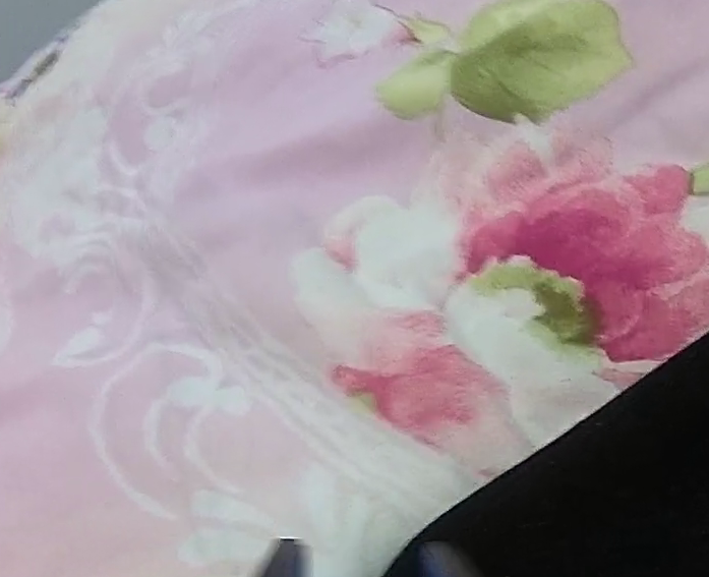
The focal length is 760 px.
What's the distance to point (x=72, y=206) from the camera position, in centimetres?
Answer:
Looks like 36.4 centimetres.
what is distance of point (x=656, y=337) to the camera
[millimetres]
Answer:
It's roughly 190 millimetres from the lens.
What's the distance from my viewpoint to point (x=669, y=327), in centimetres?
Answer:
The depth is 19.0 centimetres.
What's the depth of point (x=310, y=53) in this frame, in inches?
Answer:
It's 13.2 inches away.
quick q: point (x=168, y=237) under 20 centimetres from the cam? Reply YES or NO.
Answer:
NO
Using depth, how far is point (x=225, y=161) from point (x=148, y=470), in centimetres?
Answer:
My estimate is 13.6 centimetres.
